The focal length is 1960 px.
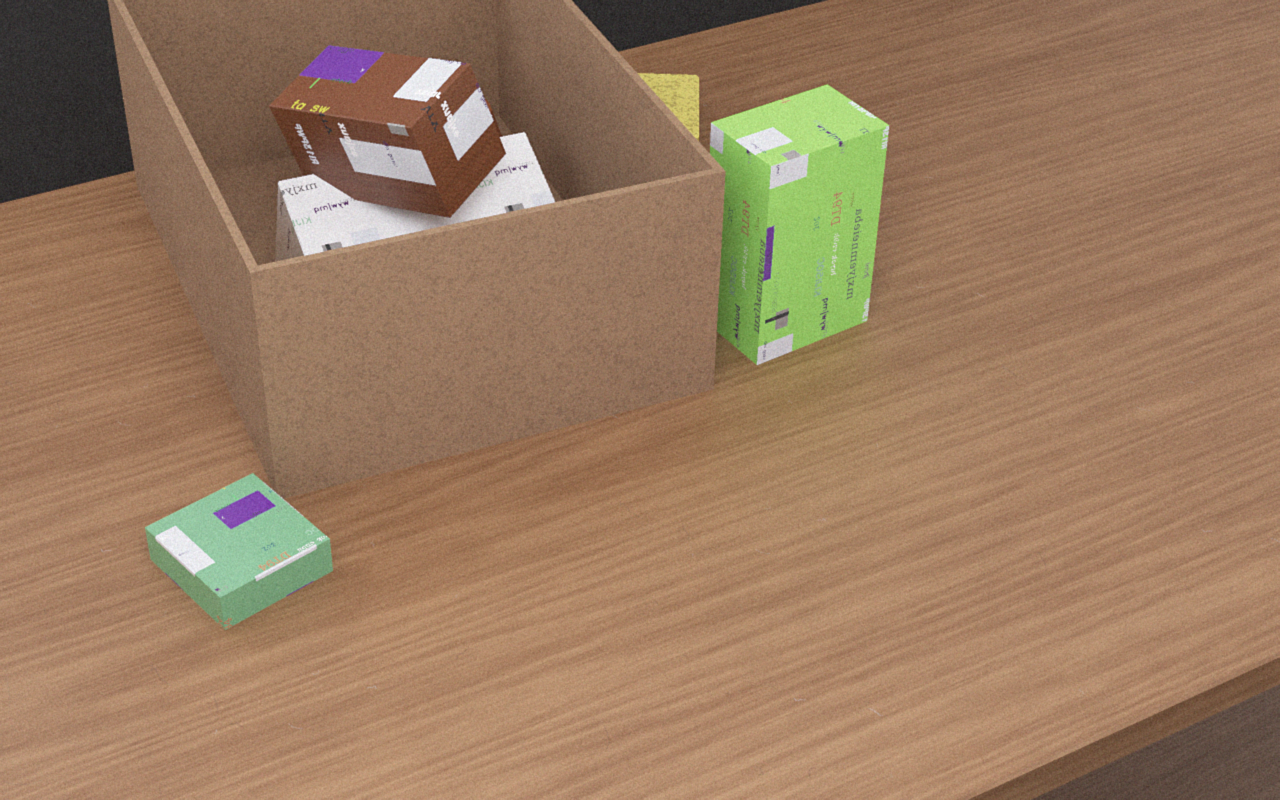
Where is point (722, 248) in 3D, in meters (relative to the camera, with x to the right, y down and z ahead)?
(0.056, -0.102, 1.324)

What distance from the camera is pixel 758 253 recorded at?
1288mm

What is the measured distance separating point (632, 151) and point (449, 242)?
0.222m

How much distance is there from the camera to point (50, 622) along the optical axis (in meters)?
1.128

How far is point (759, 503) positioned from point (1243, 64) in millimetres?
745

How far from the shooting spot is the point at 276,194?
149.4 cm

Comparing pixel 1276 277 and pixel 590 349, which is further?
pixel 1276 277

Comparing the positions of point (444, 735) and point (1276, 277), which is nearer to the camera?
point (444, 735)

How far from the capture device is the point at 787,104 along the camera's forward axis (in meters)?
1.304

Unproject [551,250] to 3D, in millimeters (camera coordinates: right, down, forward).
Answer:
(-54, -91, 1192)

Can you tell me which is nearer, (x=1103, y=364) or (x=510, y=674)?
(x=510, y=674)

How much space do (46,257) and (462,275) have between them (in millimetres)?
411

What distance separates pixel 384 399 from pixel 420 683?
196 mm

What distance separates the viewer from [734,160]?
127.5 centimetres

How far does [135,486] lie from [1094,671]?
593 millimetres

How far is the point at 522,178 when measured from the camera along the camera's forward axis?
52.30 inches

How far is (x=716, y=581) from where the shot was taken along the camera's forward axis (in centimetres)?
116.7

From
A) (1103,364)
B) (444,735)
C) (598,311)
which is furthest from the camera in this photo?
(1103,364)

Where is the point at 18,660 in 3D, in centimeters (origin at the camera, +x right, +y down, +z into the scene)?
(-35.0, 14.7, 110.3)

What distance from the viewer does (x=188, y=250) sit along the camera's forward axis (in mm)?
1325

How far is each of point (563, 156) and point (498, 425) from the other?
295 mm

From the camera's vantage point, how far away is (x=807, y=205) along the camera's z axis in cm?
128.1

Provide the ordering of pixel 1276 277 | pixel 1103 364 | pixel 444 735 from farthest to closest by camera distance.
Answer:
pixel 1276 277
pixel 1103 364
pixel 444 735
